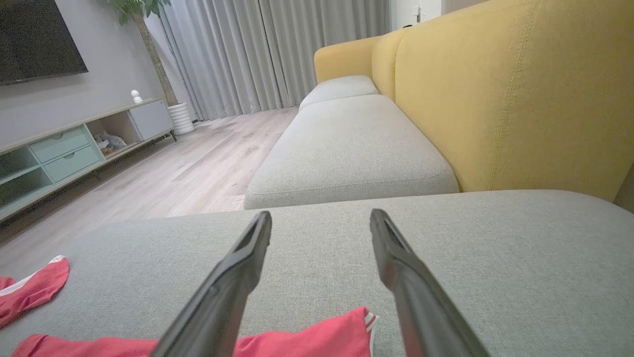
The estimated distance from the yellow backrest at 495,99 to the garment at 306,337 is 53.5 centimetres.
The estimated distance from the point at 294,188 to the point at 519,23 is 54.1 centimetres.
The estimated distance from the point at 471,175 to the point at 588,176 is 19.7 centimetres.
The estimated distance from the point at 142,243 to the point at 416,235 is 47.4 centimetres.
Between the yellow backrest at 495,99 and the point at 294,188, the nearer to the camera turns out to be the yellow backrest at 495,99.
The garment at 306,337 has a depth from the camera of 20.6 centimetres.
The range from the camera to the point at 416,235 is 34.0 centimetres.
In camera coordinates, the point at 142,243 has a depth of 44.7 centimetres.
